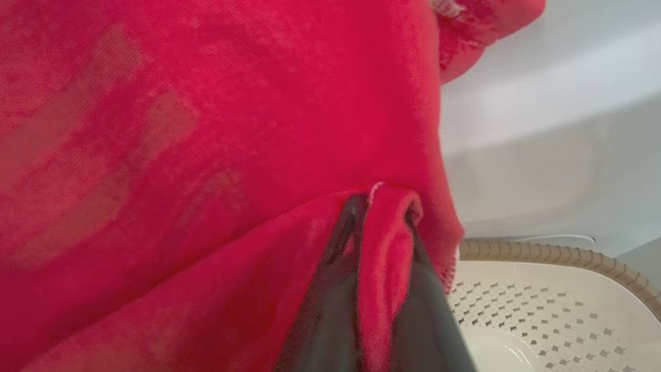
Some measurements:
<question>Estimate depth: point (611, 343).</question>
<answer>24.1 centimetres</answer>
<question>What is the direct line distance between point (631, 351) and point (512, 369)?</question>
<answer>9.8 centimetres</answer>
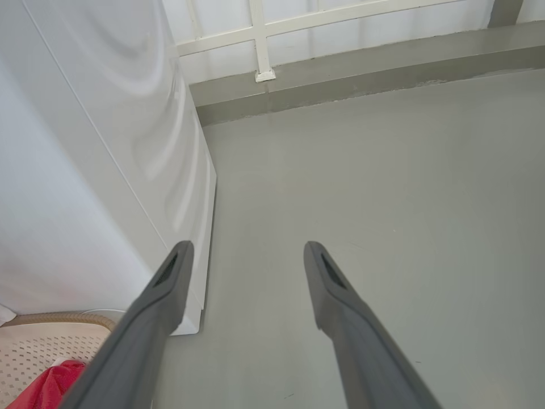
<question>Estimate depth: point (494, 234).</question>
<answer>53.2 centimetres</answer>
<question>What is the direct line distance between point (112, 134) and point (418, 30)?</question>
<answer>129.6 centimetres</answer>
